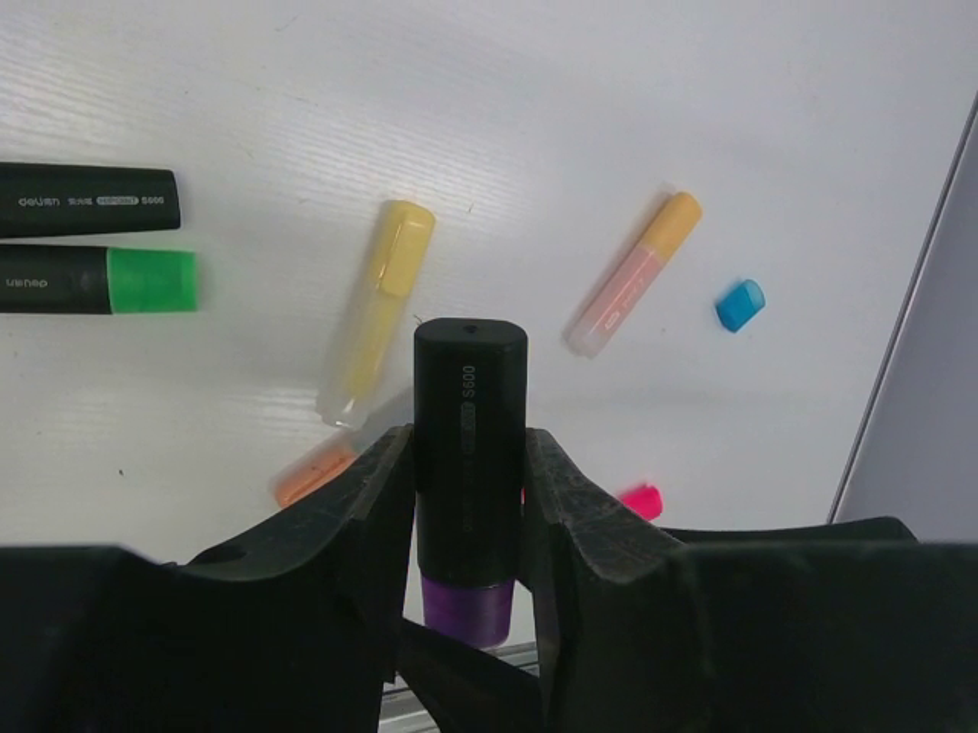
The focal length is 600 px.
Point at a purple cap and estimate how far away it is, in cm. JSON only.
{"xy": [466, 614], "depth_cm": 14.9}
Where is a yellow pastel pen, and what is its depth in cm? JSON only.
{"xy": [405, 229], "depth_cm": 28.7}
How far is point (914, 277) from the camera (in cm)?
53.3
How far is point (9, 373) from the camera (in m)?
0.241
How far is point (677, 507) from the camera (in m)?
0.465
